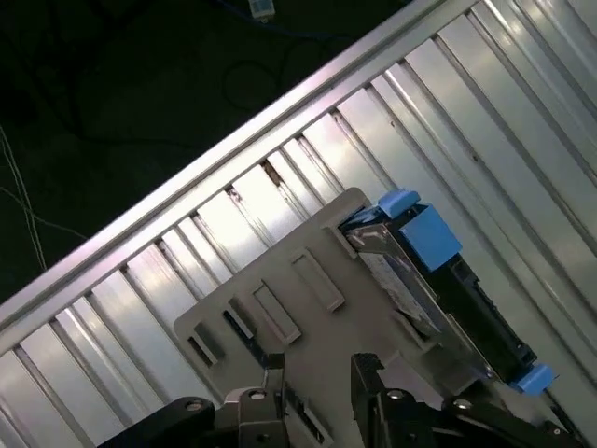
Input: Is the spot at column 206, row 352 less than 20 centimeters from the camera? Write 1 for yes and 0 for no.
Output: 0
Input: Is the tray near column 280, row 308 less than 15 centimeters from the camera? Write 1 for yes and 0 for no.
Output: 0
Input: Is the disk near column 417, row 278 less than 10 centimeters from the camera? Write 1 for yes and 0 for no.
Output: 0
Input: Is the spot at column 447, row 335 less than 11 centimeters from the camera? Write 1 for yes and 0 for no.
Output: 0
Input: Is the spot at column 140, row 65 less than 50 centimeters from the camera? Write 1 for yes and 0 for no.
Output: 0
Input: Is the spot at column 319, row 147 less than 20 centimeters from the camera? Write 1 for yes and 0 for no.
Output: 0
